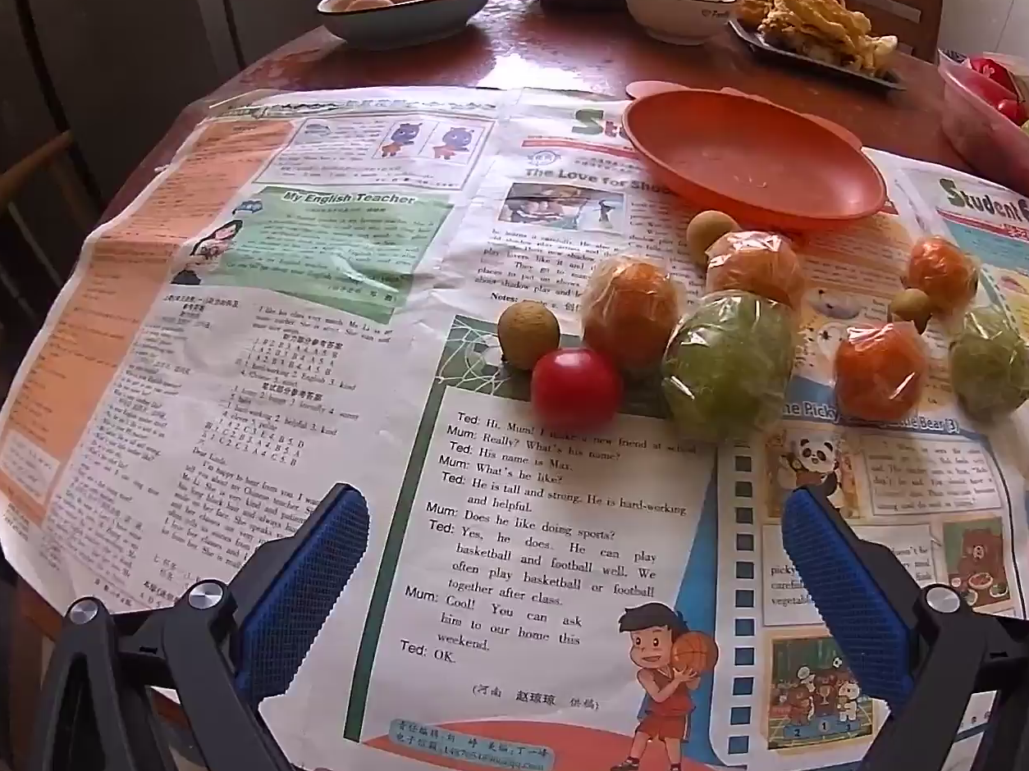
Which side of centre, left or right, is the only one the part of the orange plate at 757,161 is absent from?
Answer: left
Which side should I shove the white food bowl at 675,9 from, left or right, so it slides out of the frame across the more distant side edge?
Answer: right
